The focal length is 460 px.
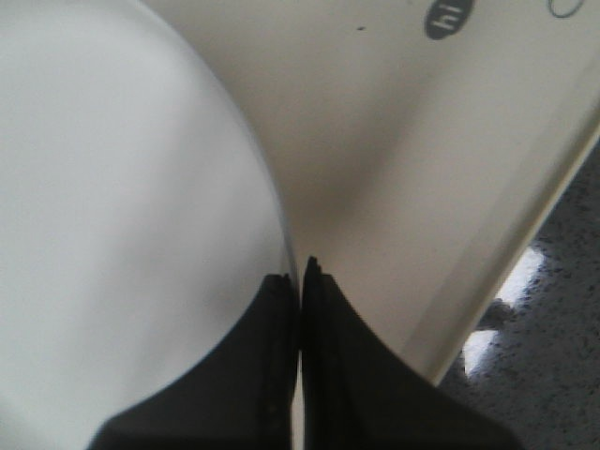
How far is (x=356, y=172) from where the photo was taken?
218mm

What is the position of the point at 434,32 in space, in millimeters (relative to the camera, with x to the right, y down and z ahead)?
(62, -80, 215)

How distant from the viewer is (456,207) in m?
0.207

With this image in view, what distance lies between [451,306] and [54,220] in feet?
0.527

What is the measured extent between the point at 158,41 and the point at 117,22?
0.013 m

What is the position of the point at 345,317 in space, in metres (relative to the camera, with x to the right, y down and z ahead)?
(0.009, 0.023, 0.096)

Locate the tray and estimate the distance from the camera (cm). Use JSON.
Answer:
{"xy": [394, 151], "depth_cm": 21.5}

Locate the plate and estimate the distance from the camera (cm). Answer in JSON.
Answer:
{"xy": [123, 216], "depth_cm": 15.3}

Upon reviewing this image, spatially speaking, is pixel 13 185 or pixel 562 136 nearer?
pixel 13 185

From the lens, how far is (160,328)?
0.511ft

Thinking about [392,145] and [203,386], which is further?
[392,145]

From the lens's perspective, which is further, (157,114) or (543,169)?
(543,169)

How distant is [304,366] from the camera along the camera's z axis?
10.1 centimetres

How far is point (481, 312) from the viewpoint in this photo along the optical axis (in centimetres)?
20.0

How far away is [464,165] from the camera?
0.207 meters

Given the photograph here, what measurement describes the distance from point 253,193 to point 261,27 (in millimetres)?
130

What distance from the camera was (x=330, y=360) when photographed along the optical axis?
0.264 ft

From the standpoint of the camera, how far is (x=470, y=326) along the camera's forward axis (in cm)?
20.1

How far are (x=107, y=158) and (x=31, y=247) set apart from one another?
0.043m
